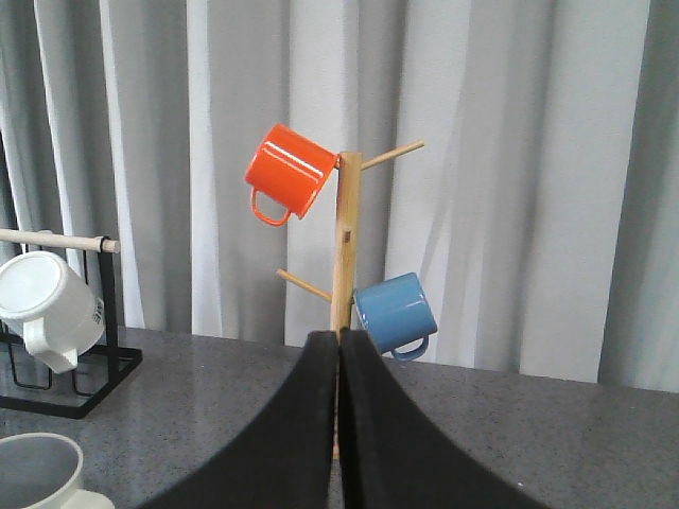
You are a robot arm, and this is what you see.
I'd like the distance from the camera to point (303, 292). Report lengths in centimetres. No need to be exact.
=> 72 cm
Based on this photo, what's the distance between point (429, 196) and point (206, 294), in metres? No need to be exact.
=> 0.34 m
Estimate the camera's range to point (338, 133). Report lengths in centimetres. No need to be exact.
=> 64 cm
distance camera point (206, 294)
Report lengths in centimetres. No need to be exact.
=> 74 cm
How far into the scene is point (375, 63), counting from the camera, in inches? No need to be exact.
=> 25 in
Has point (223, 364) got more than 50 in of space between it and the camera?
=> No
